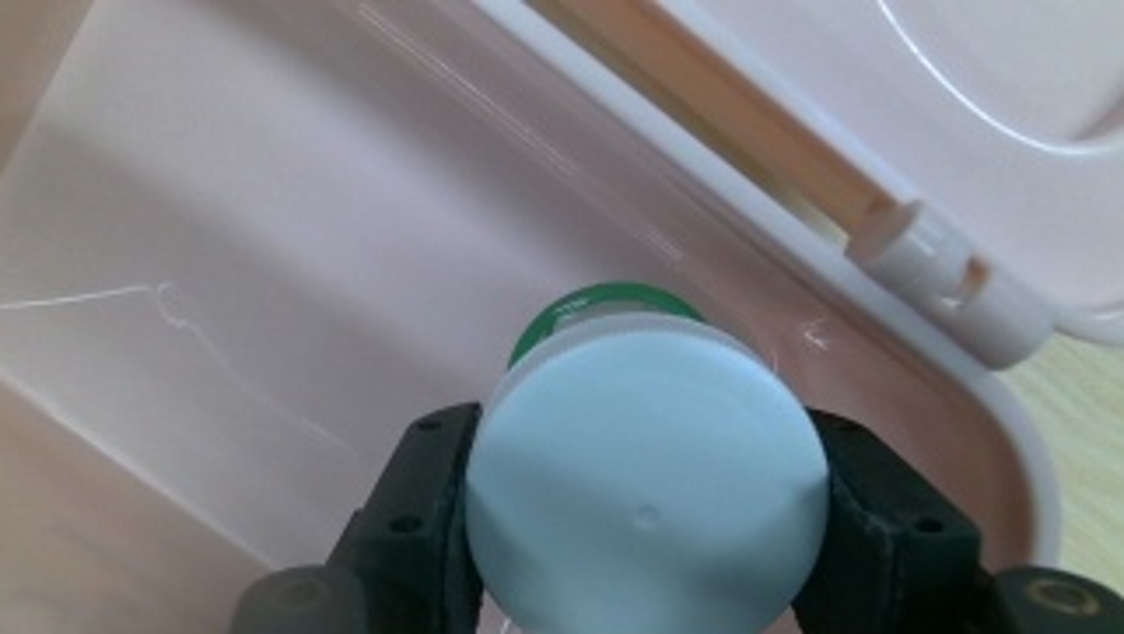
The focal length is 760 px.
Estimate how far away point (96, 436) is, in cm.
22.3
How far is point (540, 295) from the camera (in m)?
0.209
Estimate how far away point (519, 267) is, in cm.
20.7
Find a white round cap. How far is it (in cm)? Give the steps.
Position in the image: (649, 464)
Endpoints: (476, 437), (818, 551)
Span in the image = sqrt((818 - 476)**2 + (551 - 437)**2) = 360 px
Physical span ~ 4.0 cm
Depth = focal length * physical span / span in the image = 760 * 4.0 / 360 = 8.4 cm
